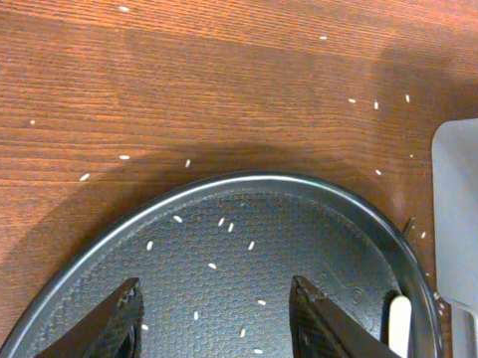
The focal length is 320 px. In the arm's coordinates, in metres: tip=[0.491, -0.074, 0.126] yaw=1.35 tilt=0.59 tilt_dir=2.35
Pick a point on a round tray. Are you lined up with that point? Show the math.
Round tray: at (323, 237)
Going straight down, the gripper lands at: (151, 234)
Gap right in the image ≈ 0.140 m
Gap up in the image ≈ -0.008 m
Image right, in the arm's axes = (cos(yaw), sin(yaw)) = (cos(1.35), sin(1.35)) = (0.219, 0.976)
Image up, in the arm's axes = (-sin(yaw), cos(yaw)) = (-0.976, 0.219)
Move = gap right · image right + gap up · image up = 0.140 · (0.219, 0.976) + (-0.008) · (-0.976, 0.219) = (0.038, 0.135) m
Target = tip + move = (0.491, -0.074) + (0.038, 0.135) = (0.529, 0.061) m
Distance to move = √(0.038² + 0.135²) = 0.140 m
Lined up (within 0.02 m)? 0.140 ≥ 0.02, so no
